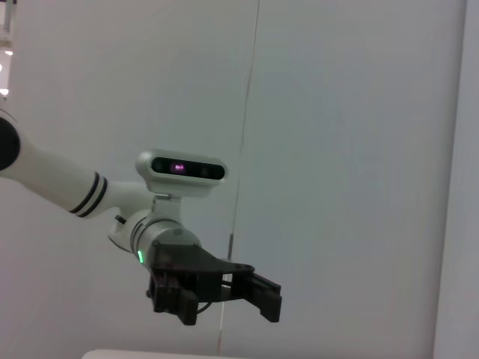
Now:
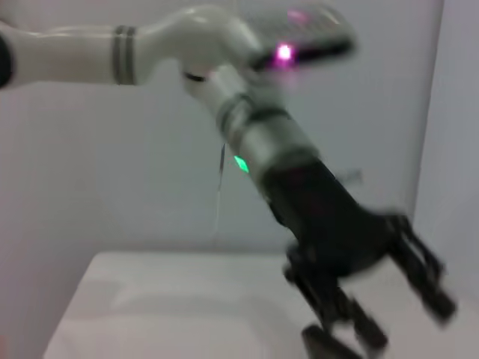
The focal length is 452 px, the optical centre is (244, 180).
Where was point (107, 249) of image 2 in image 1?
[104, 341]
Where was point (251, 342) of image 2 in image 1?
out of view
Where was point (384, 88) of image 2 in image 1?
[400, 168]
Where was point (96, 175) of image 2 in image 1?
[97, 260]
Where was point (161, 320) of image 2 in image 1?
out of view
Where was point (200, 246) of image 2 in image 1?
[205, 339]
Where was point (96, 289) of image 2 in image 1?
out of view
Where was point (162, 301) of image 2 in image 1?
out of view
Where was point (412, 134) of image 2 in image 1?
[433, 216]
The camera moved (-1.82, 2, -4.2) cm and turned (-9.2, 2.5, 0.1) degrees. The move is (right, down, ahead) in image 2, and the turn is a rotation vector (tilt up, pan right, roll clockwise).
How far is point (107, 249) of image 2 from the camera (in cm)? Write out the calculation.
In image 1: (104, 341)
Lens distortion: small
Corrected for the turn = (104, 341) rotated by (9.2, -2.5, -0.1) degrees = (89, 265)
Parallax in x = 89 − 107 = -18 px
Pixels from centre = 89 − 244 = -155 px
Depth = (focal length × move right − pixels from centre × move ahead) / parallax = (452 × (-1.82) − (-155) × (-4.2)) / (-18) = (-822.64 − 651) / (-18) = -1473.64 / (-18) = 81.9 cm
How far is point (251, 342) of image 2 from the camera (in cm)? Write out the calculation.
In image 1: out of view, so can't triangulate
Estimated depth ≈ 55.1 cm
